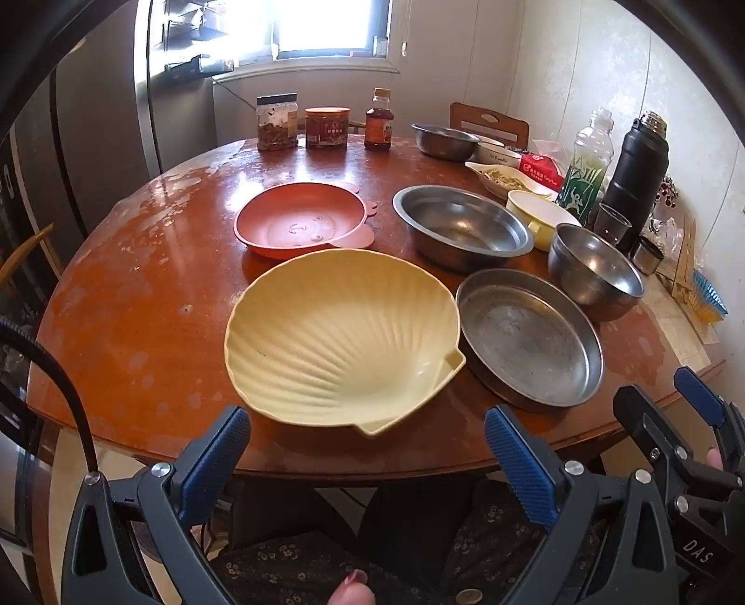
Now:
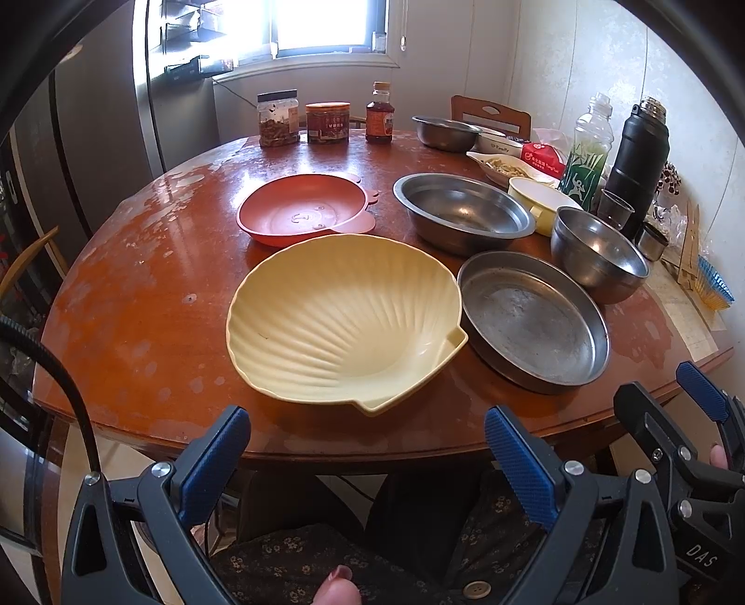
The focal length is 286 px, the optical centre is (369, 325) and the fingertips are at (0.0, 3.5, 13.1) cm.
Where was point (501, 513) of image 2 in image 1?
[493, 523]
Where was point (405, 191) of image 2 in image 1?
[404, 204]
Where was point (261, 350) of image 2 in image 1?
[259, 368]
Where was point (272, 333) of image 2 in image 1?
[270, 350]
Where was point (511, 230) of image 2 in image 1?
[509, 247]
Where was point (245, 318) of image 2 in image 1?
[243, 334]
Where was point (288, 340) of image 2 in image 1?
[287, 358]
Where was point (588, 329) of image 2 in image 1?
[583, 348]
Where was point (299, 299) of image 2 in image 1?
[297, 315]
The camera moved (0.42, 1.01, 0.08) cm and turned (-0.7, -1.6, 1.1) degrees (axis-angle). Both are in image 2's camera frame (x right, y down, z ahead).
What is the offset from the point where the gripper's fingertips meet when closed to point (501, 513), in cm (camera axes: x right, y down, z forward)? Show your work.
Match in image 1: (493, 523)
Lens distortion: too large to triangulate
Depth by eye ≈ 23.4 cm
Right of the camera ≈ 14.1 cm
Down from the camera ≈ 20.2 cm
Offset = (right, down, depth) − fingertips = (14.1, 20.2, 23.4) − (0.0, 3.5, 13.1) = (14.1, 16.7, 10.3) cm
If I closed now, would that point be between the fingertips? no
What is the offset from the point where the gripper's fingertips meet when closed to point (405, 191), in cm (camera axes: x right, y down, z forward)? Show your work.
Match in image 1: (404, 204)
Lens distortion: small
Without the rotation = (404, 204) rotated by (0.7, 1.6, -1.1) degrees = (410, 199)
Disparity in y = 199 − 191 = 8 px, too small to triangulate
Depth by eye ≈ 26.7 cm
Right of the camera ≈ 3.6 cm
Down from the camera ≈ -13.7 cm
Offset = (right, down, depth) − fingertips = (3.6, -13.7, 26.7) − (0.0, 3.5, 13.1) = (3.6, -17.2, 13.6) cm
If I closed now, would that point be between the fingertips? no
